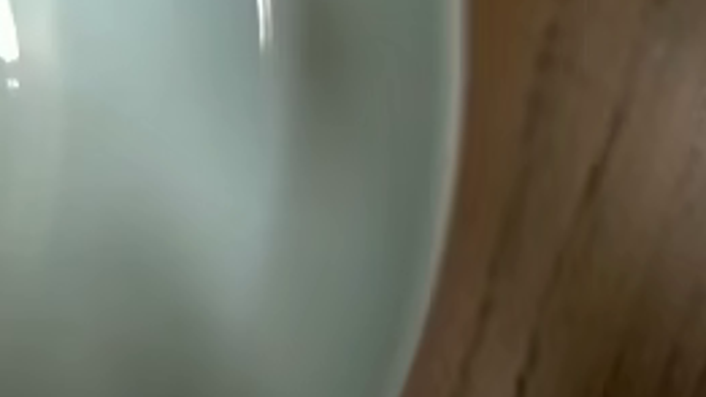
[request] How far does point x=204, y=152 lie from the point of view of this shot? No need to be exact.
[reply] ~91 mm.
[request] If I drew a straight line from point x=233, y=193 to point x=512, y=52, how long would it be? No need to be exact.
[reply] ~32 mm.
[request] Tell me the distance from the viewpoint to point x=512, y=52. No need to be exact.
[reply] ~92 mm.
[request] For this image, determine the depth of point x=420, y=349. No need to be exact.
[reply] ~99 mm.
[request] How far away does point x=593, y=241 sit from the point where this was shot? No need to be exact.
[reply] ~98 mm.
